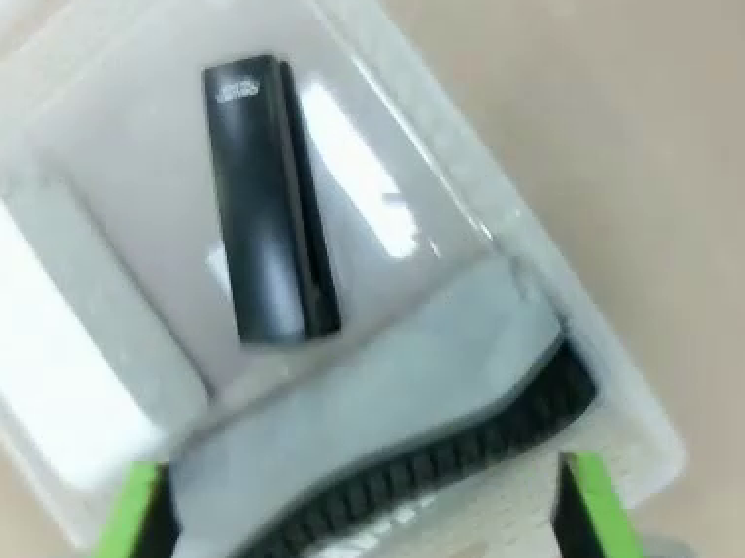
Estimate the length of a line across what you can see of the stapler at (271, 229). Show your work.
Real size ≈ 11.1 cm
Edge pixels: (242, 59), (292, 343)
Size in pixels = √((292 - 242)² + (343 - 59)²) = 288 px
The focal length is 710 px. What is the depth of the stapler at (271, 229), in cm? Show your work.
Distance = focal length · real size / size in pixels = 710 · 11.1 / 288 = 27.4 cm
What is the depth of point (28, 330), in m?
0.254
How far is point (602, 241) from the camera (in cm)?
29.1
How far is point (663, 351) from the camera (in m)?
0.290
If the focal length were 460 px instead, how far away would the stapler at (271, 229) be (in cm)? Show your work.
Distance = focal length · real size / size in pixels = 460 · 11.1 / 288 = 17.7 cm
